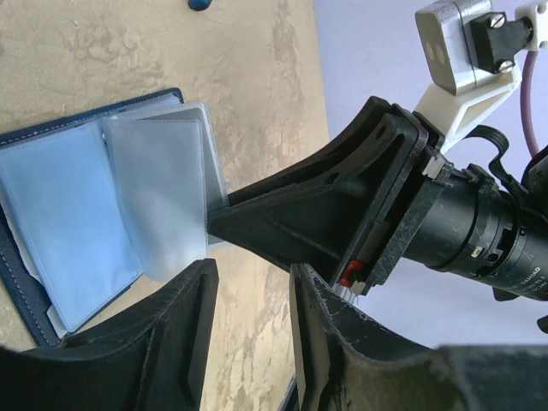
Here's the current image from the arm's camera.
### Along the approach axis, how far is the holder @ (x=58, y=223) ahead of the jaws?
Roughly 3.2 cm

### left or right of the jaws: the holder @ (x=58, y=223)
Left

